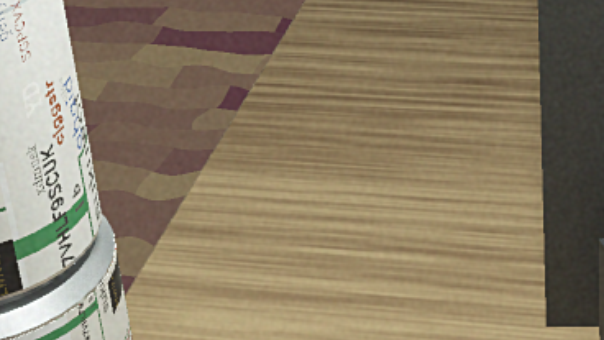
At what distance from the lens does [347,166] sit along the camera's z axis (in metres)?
0.76

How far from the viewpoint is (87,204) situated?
0.44 metres

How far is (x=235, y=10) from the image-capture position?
2773 mm

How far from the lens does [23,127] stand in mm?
412
